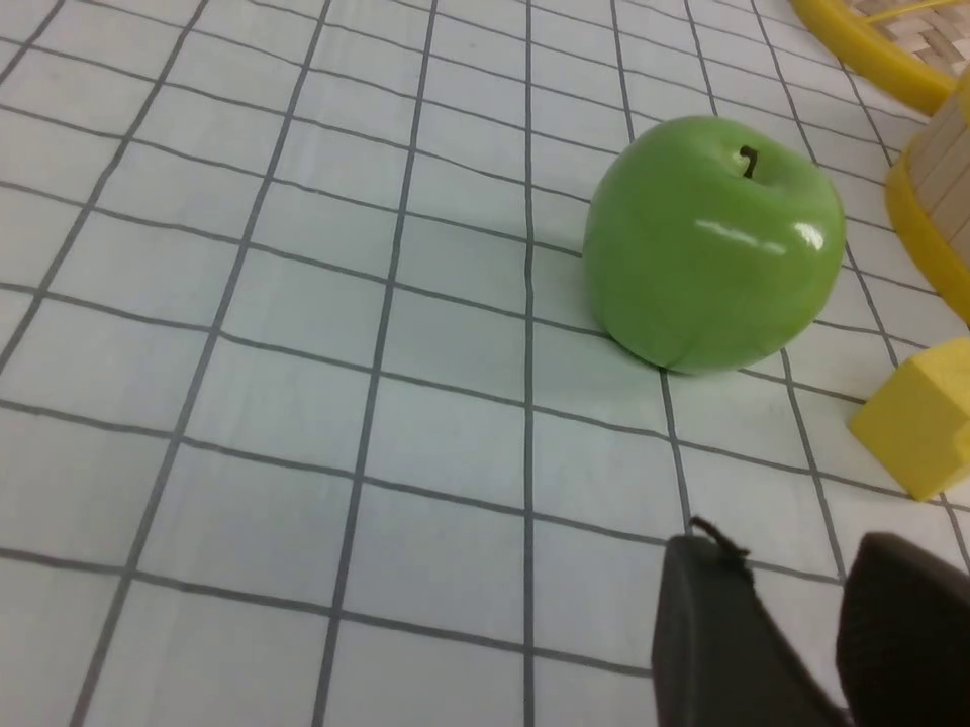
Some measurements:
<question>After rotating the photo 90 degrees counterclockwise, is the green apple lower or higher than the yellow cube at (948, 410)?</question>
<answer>lower</answer>
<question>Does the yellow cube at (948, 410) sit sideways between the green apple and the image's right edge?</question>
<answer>yes</answer>
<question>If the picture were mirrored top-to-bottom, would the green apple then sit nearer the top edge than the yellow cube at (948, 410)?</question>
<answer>no</answer>
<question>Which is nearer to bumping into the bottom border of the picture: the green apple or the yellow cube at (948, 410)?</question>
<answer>the yellow cube</answer>
